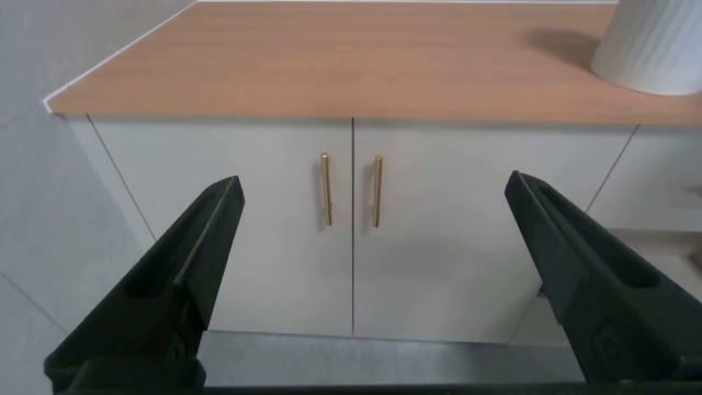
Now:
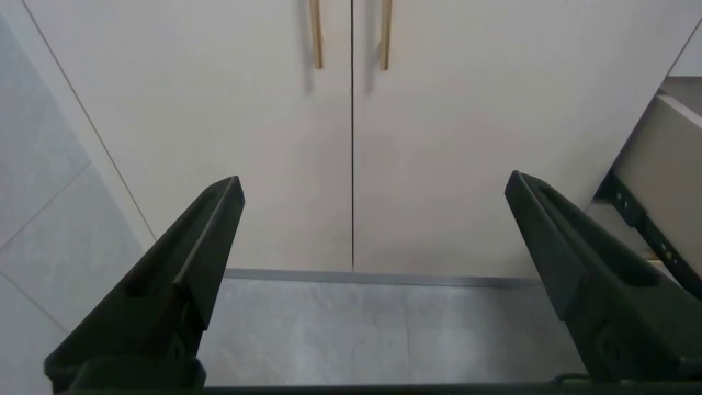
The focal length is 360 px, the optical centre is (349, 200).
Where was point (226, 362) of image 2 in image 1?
out of view
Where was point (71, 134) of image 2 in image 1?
[139, 249]
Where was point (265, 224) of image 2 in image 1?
[284, 304]
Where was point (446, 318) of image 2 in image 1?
[427, 370]
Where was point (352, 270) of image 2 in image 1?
[352, 333]
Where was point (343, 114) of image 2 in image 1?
[346, 243]
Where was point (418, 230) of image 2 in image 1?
[403, 310]
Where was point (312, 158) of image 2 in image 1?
[321, 267]
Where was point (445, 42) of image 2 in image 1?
[419, 208]
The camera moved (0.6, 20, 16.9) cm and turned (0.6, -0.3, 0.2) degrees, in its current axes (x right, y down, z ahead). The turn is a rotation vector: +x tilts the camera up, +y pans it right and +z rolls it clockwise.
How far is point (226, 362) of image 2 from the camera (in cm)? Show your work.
In image 1: out of view, so can't triangulate
Estimated depth ≈ 68.8 cm
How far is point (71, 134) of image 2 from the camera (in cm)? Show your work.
In image 1: (139, 249)
Lens distortion: small
Without the rotation = (139, 249) rotated by (-0.6, 0.3, -0.2) degrees = (141, 253)
Parallax in y = 253 - 134 = 119 px
Pixels from centre = 253 - 200 = 53 px
Depth = (focal length × move down - pixels from centre × move ahead) / parallax = (360 × 20 - 53 × 16.9) / 119 = (7200 - 895.7) / 119 = 6304.3 / 119 = 53.0 cm
